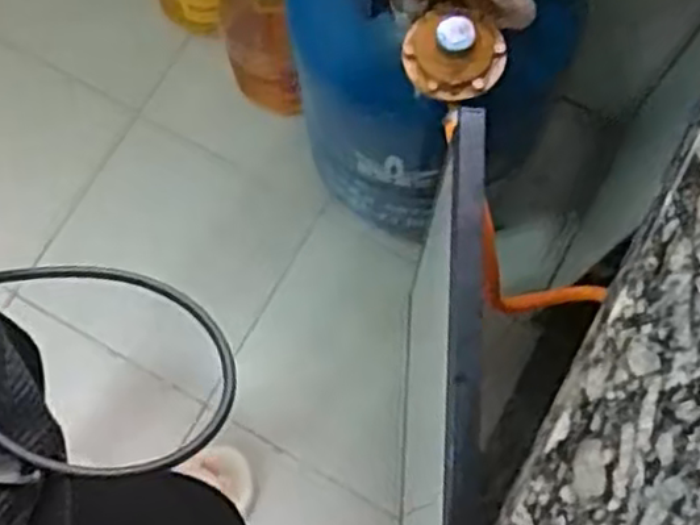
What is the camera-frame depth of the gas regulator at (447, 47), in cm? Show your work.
Edge pixels: (401, 53), (506, 53)
Actual size across the line of sight ~ 8.5 cm
Size in pixels = 506 - 401 = 105 px
Focal length ~ 870 px
Depth = focal length * actual size / size in pixels = 870 * 8.5 / 105 = 70.4 cm
